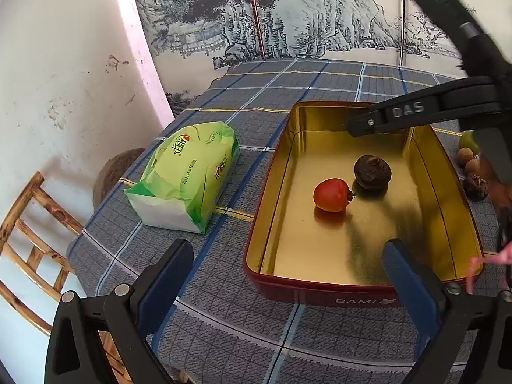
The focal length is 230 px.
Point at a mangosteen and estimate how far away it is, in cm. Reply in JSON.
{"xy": [372, 171], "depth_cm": 22.1}
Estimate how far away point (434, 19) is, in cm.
8.8
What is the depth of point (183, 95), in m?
0.878
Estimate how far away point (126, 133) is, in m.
0.783
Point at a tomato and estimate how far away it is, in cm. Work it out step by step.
Location: (331, 196)
Edges: (322, 209), (343, 180)
Apparent size = √((343 - 322)² + (209 - 180)²) = 36 px
Real size ≈ 3.3 cm
Distance from the camera = focal length · real size / apparent size = 230 · 3.3 / 36 = 21.1 cm
